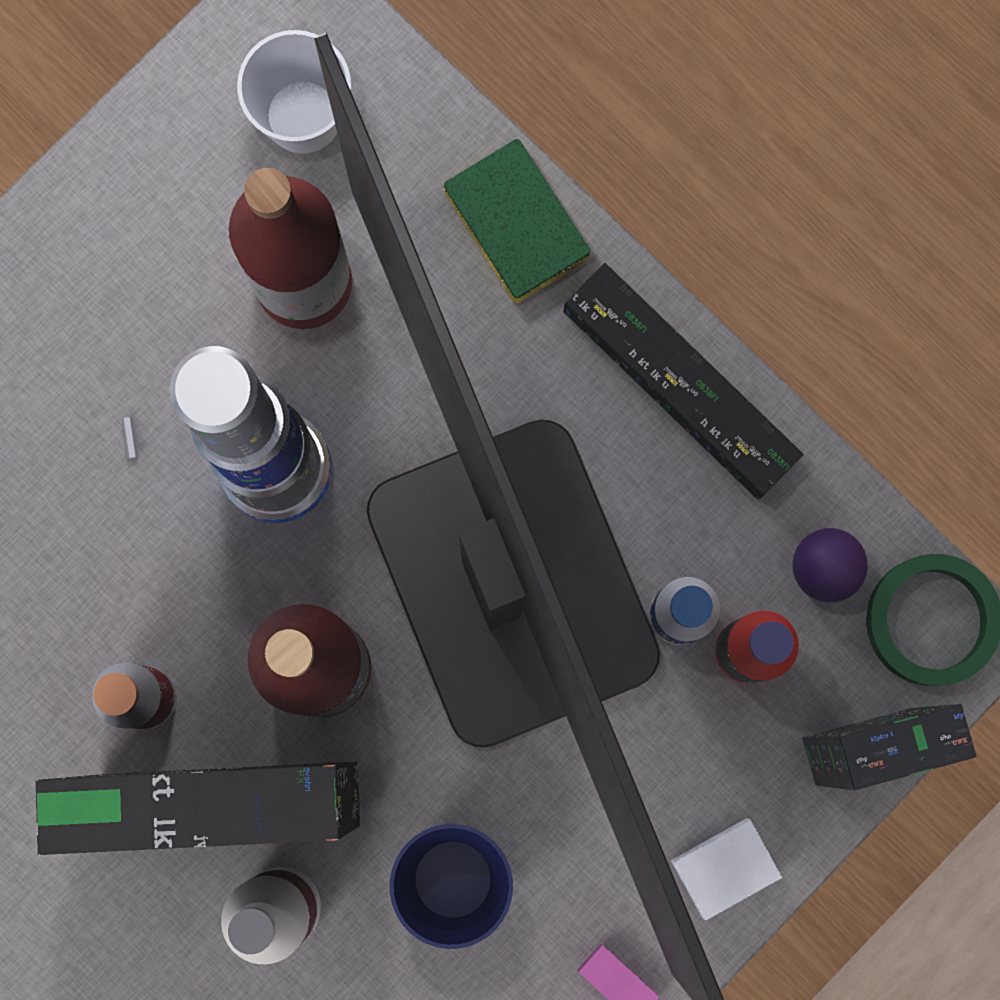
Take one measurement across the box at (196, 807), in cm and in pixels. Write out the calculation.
Actual span ≈ 4.9 cm
Endpoints: (195, 770), (199, 846)
Span in the image = √((199 - 195)² + (846 - 770)²) = 76 px
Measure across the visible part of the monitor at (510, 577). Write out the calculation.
Actual span ≈ 62.3 cm
Endpoints: (347, 174), (673, 976)
Span in the image = √((673 - 347)² + (976 - 174)²) = 866 px
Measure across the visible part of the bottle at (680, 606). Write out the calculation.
Actual span ≈ 4.6 cm
Endpoints: (666, 585), (701, 637)
Span in the image = √((701 - 666)² + (637 - 585)²) = 63 px
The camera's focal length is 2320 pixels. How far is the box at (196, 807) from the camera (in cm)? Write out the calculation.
Depth = focal length × actual span / span in the image = 2320 × 4.9 / 76 = 149.6 cm
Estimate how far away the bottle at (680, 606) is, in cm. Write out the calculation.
Depth = focal length × actual span / span in the image = 2320 × 4.6 / 63 = 169.4 cm
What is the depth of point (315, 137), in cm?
174.0
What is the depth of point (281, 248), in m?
1.588
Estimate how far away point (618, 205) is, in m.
2.762
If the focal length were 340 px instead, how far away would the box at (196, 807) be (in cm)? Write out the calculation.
Depth = focal length × actual span / span in the image = 340 × 4.9 / 76 = 21.9 cm
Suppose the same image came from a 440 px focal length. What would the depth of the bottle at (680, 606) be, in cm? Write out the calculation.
Depth = focal length × actual span / span in the image = 440 × 4.6 / 63 = 32.1 cm
